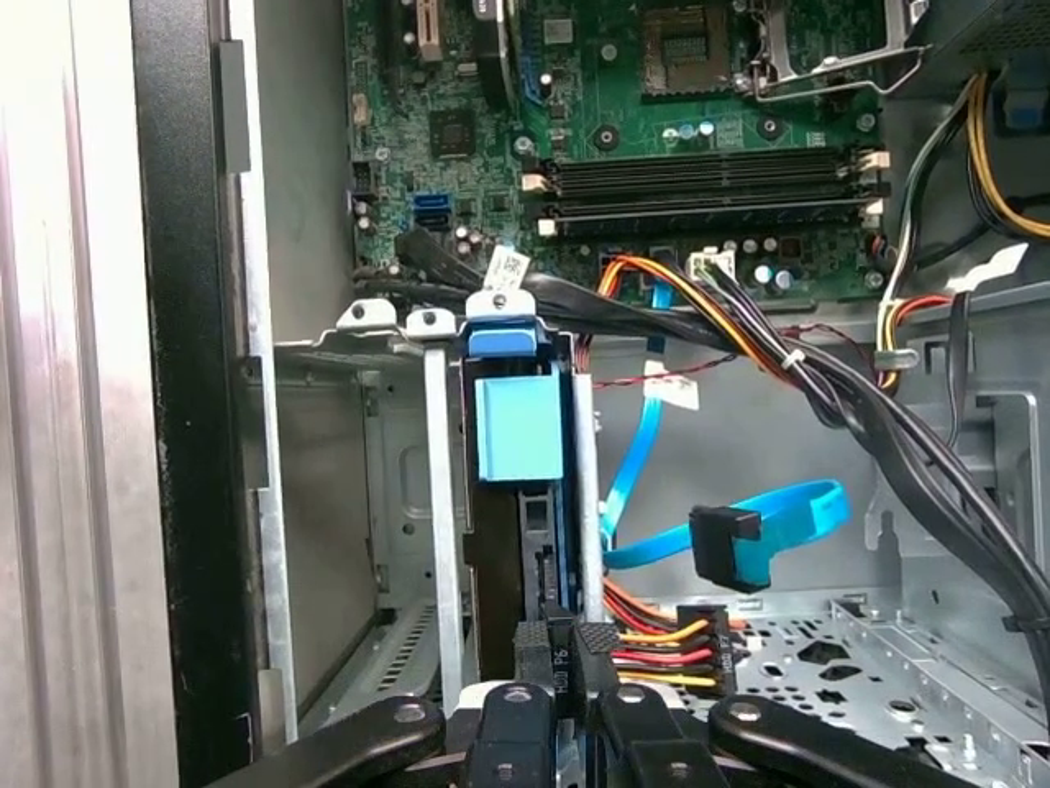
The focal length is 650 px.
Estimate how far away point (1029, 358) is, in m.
0.211
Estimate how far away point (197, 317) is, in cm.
15.0
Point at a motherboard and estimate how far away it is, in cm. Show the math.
Pixel: (581, 132)
Edges: (350, 154), (883, 154)
Size in pixels = 883 − 350 = 533 px
Physical size ≈ 23.8 cm
Depth = focal length × physical size ÷ size in pixels = 650 × 23.8 ÷ 533 = 29.0 cm
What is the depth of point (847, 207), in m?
0.270
